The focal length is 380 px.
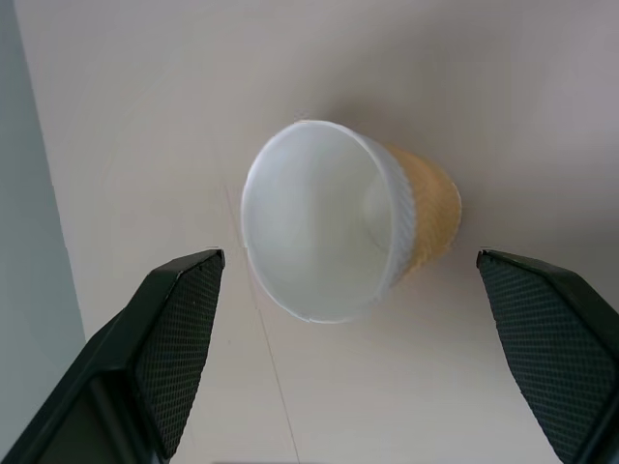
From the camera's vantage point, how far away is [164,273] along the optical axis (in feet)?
0.247

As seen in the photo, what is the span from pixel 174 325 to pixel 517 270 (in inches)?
2.93

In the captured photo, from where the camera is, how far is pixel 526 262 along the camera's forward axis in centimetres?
8.6

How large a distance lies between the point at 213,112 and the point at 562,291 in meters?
0.277

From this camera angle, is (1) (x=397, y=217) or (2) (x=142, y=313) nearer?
(2) (x=142, y=313)

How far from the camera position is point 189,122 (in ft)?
1.038

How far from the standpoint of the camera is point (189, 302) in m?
0.078

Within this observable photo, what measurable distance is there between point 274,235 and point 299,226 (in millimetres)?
12

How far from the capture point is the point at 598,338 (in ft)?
0.204

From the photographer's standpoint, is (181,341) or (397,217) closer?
(181,341)

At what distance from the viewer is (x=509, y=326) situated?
9.1 cm

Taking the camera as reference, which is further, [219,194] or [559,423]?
[219,194]

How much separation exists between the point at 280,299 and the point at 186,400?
0.080 metres

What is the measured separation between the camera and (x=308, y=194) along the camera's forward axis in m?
0.170

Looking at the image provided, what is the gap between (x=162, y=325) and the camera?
2.56 inches

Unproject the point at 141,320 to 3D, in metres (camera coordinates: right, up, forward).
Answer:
(-0.028, -0.015, 0.063)

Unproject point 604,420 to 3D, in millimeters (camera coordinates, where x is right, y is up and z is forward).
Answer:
(48, -30, 61)
